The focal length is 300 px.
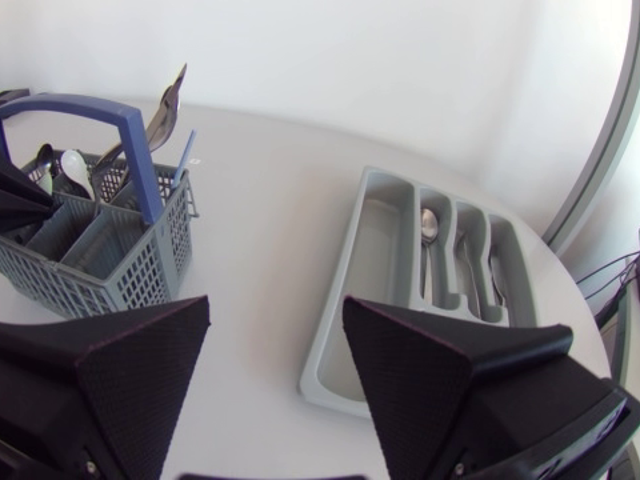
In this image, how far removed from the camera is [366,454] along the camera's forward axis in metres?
0.222

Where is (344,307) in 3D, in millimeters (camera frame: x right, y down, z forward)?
(10, 26, 114)

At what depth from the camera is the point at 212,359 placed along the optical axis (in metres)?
0.260

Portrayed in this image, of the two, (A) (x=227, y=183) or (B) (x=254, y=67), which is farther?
(B) (x=254, y=67)

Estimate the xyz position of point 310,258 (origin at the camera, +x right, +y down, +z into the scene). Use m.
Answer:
(-0.012, 0.023, 0.384)

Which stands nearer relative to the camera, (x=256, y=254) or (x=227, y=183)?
(x=256, y=254)

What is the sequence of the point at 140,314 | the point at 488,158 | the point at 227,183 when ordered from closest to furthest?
the point at 140,314 < the point at 227,183 < the point at 488,158

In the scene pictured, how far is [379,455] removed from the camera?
0.727 feet

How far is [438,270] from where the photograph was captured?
0.401 m

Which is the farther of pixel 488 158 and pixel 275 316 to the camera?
pixel 488 158

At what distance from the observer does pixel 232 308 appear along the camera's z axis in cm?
30.6

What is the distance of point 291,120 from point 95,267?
604 mm

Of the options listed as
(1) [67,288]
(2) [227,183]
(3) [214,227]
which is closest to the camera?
(1) [67,288]

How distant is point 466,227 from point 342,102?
1.336 ft

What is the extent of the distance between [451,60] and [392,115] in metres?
0.202

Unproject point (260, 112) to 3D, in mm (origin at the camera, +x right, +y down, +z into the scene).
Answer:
(-143, -319, 702)

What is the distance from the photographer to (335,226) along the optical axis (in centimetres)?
44.0

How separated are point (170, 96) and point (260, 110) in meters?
0.502

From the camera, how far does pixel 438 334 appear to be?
0.213 feet

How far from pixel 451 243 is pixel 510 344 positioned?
15.50 inches

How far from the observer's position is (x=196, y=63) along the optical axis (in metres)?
0.621

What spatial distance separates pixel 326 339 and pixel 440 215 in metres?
0.303

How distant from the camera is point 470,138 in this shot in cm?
66.7
